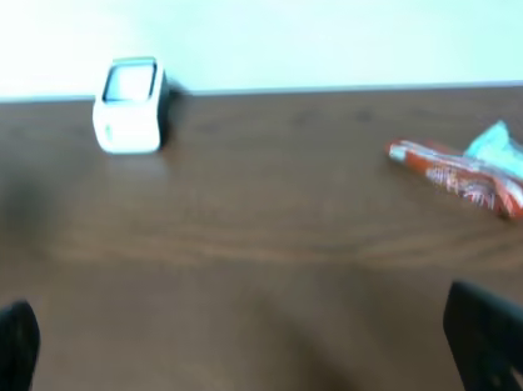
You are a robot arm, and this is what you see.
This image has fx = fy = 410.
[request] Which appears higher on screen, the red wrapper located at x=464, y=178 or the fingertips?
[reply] the red wrapper located at x=464, y=178
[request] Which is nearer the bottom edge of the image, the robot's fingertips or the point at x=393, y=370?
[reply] the point at x=393, y=370
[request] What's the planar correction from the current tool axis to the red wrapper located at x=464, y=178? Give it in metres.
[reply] 0.245 metres to the right, 0.105 metres down
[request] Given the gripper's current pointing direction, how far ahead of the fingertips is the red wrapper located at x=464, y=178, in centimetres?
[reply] 31.6 centimetres
